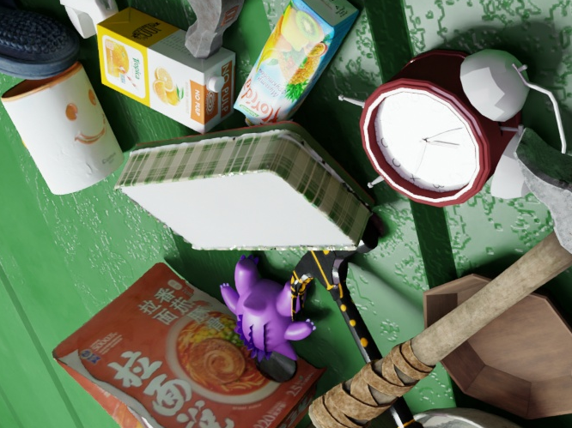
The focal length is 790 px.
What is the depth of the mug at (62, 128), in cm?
76.2
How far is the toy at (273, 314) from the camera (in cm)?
73.6
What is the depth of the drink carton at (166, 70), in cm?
65.1
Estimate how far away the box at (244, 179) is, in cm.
64.3
